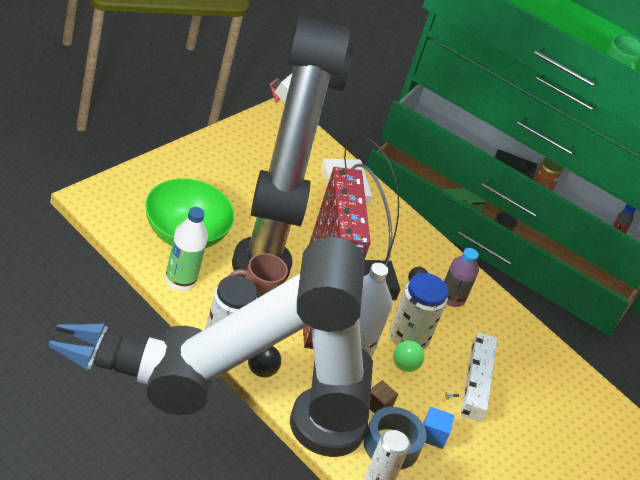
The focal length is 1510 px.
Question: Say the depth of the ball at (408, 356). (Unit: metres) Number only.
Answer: 2.88

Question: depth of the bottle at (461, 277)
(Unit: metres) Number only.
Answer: 3.02

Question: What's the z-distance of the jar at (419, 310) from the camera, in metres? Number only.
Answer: 2.88

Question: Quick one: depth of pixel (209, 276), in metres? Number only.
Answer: 2.98

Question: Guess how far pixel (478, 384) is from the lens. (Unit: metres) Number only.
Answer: 2.89

